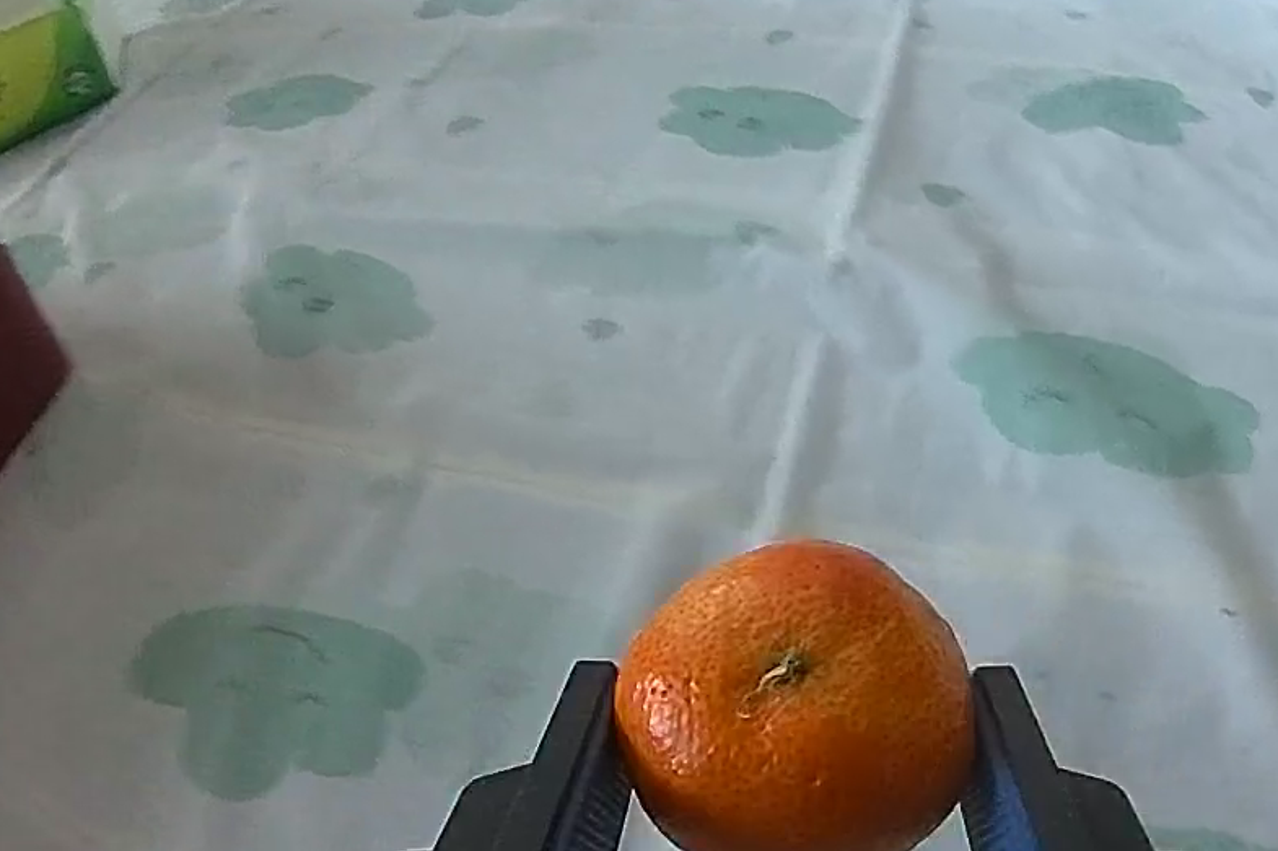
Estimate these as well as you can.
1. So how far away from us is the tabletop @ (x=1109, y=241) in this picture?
I'd say 26.5 centimetres.
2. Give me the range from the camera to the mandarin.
9.7 centimetres, roughly.
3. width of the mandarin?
Around 3.8 centimetres across.
